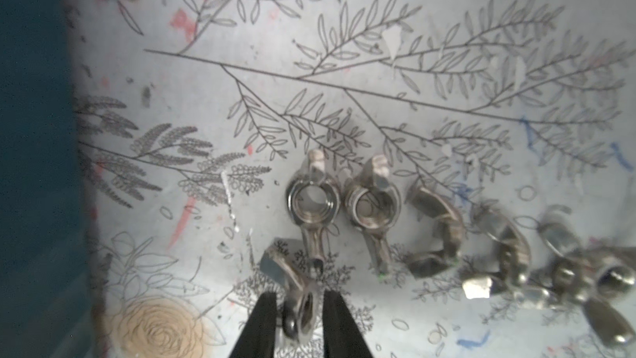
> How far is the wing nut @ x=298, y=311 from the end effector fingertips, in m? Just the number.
0.002
